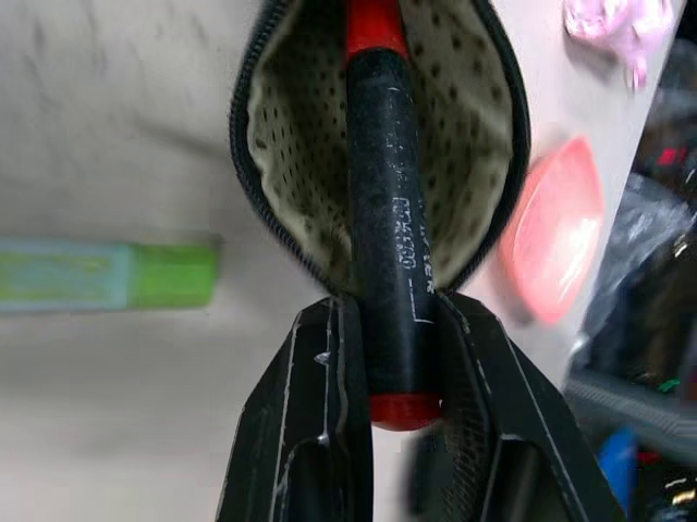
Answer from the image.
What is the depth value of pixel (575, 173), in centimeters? Approx. 39.6 centimeters.
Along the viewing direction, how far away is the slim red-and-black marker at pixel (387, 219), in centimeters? Approx. 9.9 centimeters.
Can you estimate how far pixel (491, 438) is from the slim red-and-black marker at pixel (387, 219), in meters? Approx. 0.054 meters.
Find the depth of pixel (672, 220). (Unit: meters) Approx. 0.850 meters.
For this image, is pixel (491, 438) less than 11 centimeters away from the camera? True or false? True.
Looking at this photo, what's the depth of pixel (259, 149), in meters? Approx. 0.123 meters.
